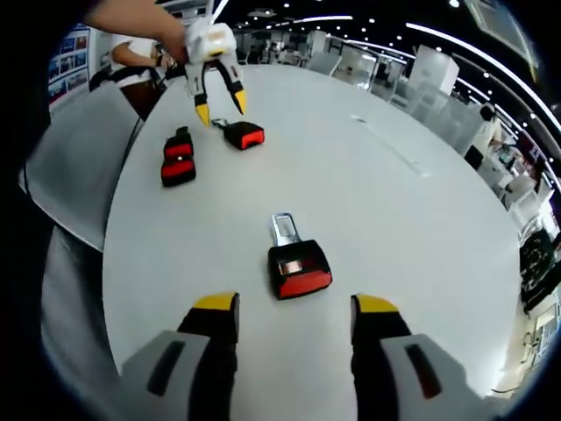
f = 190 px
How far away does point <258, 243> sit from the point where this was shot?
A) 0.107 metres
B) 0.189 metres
B)
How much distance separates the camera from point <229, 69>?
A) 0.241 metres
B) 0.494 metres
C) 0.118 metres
A)
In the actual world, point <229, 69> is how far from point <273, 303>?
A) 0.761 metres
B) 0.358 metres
B)
